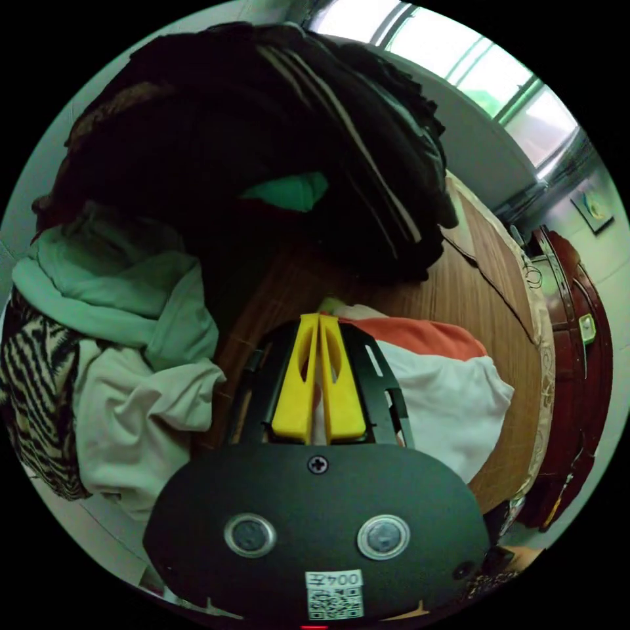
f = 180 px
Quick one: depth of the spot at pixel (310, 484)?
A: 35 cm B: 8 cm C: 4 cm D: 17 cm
C: 4 cm
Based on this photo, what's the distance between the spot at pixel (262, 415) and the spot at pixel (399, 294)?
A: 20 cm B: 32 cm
B: 32 cm
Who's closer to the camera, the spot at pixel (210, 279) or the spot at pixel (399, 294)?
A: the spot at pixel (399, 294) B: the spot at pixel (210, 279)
B: the spot at pixel (210, 279)
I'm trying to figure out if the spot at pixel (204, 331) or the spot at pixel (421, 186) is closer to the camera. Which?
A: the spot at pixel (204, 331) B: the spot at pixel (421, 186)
A: the spot at pixel (204, 331)
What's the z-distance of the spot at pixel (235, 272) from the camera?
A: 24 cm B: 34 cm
A: 24 cm
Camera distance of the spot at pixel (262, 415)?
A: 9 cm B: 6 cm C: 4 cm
B: 6 cm
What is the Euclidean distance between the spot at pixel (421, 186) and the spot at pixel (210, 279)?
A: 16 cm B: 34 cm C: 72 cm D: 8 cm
B: 34 cm
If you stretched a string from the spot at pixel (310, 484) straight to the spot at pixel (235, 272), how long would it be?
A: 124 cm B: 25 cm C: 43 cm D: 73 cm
B: 25 cm
